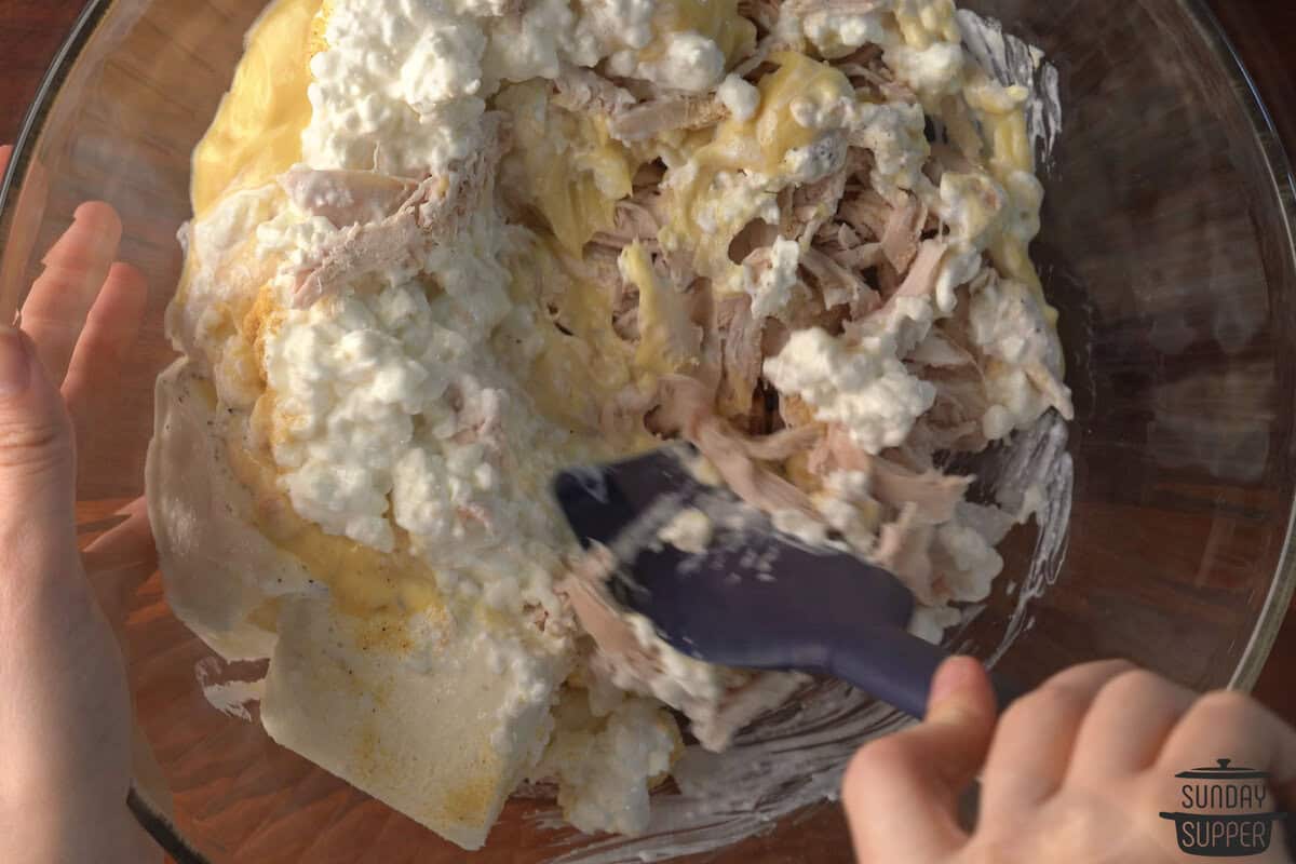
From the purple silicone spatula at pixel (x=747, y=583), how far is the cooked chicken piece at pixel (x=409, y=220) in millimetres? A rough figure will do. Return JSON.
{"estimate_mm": 123}
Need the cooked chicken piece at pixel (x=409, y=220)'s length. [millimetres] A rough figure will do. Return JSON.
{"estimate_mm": 62}
